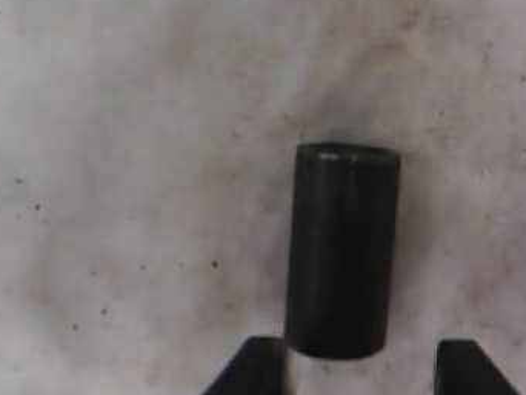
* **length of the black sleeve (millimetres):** 36
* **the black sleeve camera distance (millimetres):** 122
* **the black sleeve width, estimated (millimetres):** 18
